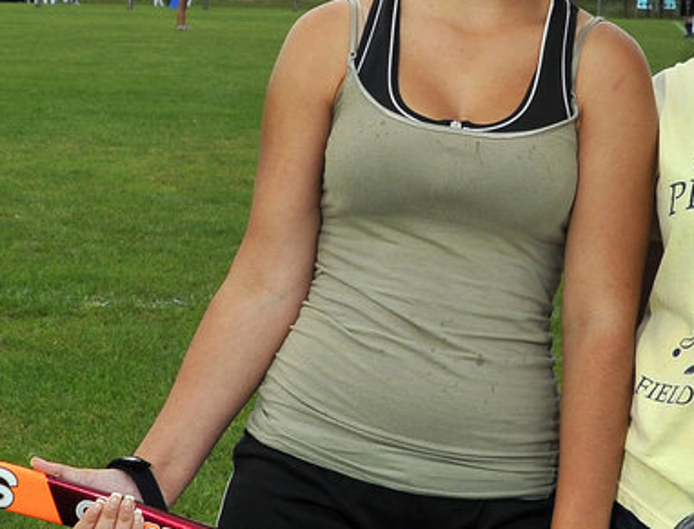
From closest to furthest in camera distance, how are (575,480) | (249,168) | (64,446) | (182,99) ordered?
(575,480), (64,446), (249,168), (182,99)

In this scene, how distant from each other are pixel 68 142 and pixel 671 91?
38.3 ft

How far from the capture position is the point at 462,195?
7.73 feet

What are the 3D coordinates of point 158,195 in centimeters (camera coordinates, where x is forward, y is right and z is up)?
(1117, -129, 47)

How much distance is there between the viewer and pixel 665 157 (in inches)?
92.3

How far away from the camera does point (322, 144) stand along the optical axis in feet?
8.16

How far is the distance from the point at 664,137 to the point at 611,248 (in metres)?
0.18

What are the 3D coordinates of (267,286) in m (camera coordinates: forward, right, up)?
(2.56, -0.12, -0.03)

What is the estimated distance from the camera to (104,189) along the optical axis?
1137cm

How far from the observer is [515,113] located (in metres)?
2.38

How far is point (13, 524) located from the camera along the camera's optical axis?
512 centimetres

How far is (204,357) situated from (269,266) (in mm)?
183

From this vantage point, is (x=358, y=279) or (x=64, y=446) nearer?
(x=358, y=279)

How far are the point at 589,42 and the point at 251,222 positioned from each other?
627 mm

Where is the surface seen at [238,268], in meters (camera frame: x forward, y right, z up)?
(2.58, -0.17, -0.01)

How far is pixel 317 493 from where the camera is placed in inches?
95.6

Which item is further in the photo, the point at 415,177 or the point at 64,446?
the point at 64,446

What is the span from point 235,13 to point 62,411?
113 ft

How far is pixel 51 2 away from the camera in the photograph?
152 feet

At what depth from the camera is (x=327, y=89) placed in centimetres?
246

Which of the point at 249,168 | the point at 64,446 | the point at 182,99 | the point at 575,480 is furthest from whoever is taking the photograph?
the point at 182,99

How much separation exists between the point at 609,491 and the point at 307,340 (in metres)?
0.52

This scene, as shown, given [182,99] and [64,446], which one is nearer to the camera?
[64,446]
